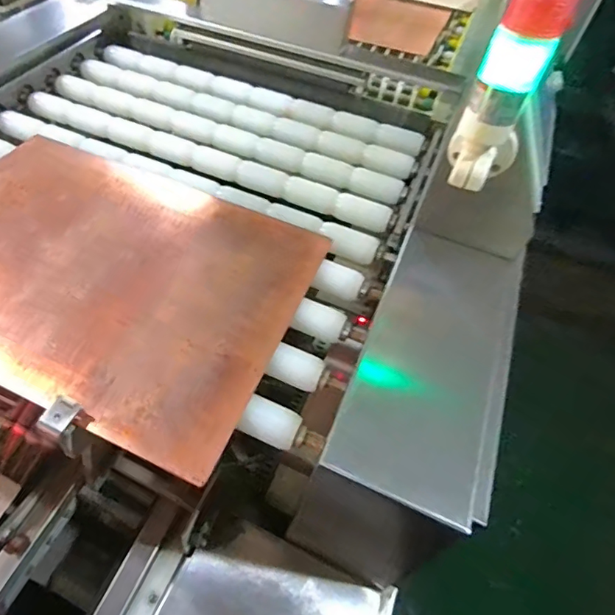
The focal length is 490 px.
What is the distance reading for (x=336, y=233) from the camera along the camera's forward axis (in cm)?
76.5

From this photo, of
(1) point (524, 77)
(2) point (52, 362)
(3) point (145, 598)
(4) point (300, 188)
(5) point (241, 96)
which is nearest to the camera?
(1) point (524, 77)

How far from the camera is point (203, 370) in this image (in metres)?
0.561

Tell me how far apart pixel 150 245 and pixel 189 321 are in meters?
0.144

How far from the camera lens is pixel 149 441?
499 millimetres

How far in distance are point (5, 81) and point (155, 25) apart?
0.454 meters

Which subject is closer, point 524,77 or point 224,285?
point 524,77

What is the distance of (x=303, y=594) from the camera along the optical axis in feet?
2.096

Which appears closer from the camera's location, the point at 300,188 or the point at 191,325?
the point at 191,325

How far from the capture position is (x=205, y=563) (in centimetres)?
64.1

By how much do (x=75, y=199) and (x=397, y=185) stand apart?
53.0 cm

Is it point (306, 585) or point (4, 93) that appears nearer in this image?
point (306, 585)

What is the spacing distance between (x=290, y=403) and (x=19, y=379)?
502 millimetres

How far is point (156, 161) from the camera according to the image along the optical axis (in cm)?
79.8

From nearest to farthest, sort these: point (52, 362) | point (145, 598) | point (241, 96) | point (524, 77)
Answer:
point (524, 77)
point (52, 362)
point (145, 598)
point (241, 96)

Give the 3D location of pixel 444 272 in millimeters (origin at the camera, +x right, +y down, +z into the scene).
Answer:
(177, -47, 678)

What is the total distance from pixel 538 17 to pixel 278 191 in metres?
0.474

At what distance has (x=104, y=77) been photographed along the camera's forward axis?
3.155ft

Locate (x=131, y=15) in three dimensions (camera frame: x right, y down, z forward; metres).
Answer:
(-0.421, -0.701, 1.104)

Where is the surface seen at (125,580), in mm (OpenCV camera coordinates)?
(-228, 340, 598)

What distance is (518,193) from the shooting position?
2.111 ft

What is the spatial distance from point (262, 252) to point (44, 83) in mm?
642

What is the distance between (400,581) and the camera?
2.208 ft
